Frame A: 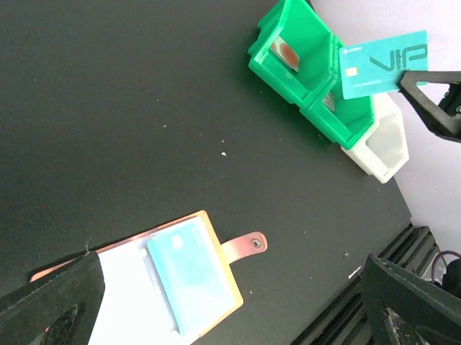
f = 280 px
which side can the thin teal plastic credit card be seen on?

right

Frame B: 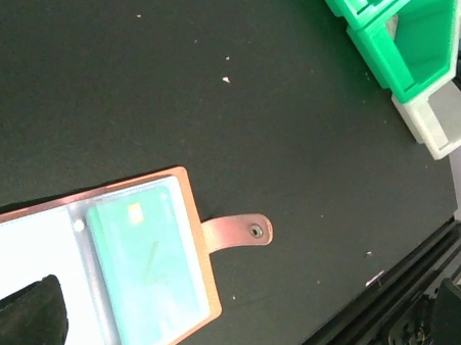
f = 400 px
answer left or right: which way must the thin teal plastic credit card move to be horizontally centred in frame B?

right

